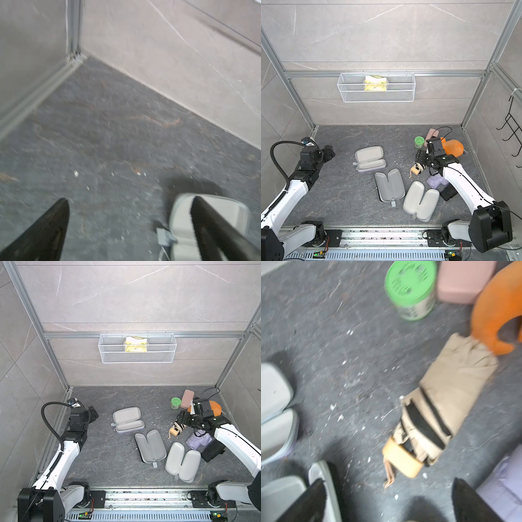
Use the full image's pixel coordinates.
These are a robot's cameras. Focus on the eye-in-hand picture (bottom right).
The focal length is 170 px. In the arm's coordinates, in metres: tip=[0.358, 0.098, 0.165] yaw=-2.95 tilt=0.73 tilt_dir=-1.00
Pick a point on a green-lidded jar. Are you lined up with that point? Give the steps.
Green-lidded jar: pixel (411, 285)
Going straight down, the gripper lands at: (424, 455)
Gap right in the picture ≈ -0.006 m
Gap up in the picture ≈ 0.198 m
Picture right, in the arm's axes = (cos(yaw), sin(yaw)) = (cos(-2.95), sin(-2.95)) = (-0.982, -0.190)
Picture up, in the arm's axes = (-sin(yaw), cos(yaw)) = (0.190, -0.982)
Move = gap right × picture right + gap up × picture up = -0.006 × (-0.982, -0.190) + 0.198 × (0.190, -0.982) = (0.044, -0.193) m
Goal = tip + move = (0.358, 0.098) + (0.044, -0.193) = (0.402, -0.095) m
Length of the move = √(0.044² + (-0.193)²) = 0.198 m
Lined up (within 0.02 m)? 0.198 ≥ 0.02, so no
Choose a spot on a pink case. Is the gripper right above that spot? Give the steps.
Pink case: pixel (466, 266)
Going straight down, the gripper lands at: (424, 455)
Gap right in the picture ≈ 0.063 m
Gap up in the picture ≈ 0.219 m
Picture right, in the arm's axes = (cos(yaw), sin(yaw)) = (cos(-2.95), sin(-2.95)) = (-0.982, -0.190)
Picture up, in the arm's axes = (-sin(yaw), cos(yaw)) = (0.190, -0.982)
Move = gap right × picture right + gap up × picture up = 0.063 × (-0.982, -0.190) + 0.219 × (0.190, -0.982) = (-0.020, -0.227) m
Goal = tip + move = (0.358, 0.098) + (-0.020, -0.227) = (0.338, -0.129) m
Length of the move = √((-0.020)² + (-0.227)²) = 0.228 m
Lined up (within 0.02 m)? 0.228 ≥ 0.02, so no
